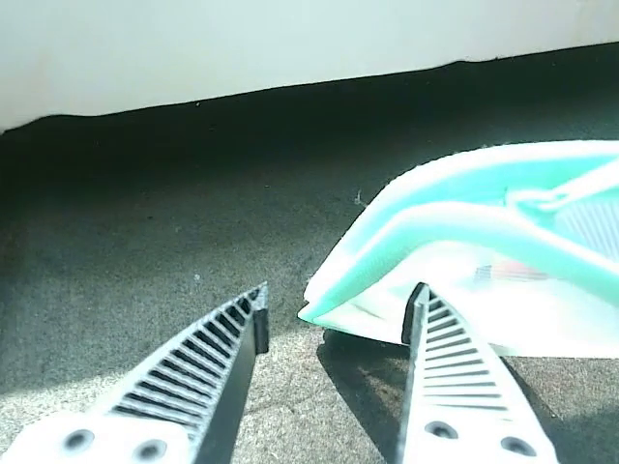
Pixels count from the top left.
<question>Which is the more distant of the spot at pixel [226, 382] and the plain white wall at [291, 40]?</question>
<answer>plain white wall at [291, 40]</answer>
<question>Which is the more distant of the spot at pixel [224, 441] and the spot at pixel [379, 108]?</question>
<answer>spot at pixel [379, 108]</answer>
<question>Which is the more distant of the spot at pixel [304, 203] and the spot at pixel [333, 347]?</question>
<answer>spot at pixel [304, 203]</answer>
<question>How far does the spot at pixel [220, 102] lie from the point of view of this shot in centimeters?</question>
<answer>44.9</answer>
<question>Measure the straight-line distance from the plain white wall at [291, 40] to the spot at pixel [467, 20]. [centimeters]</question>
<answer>17.1</answer>
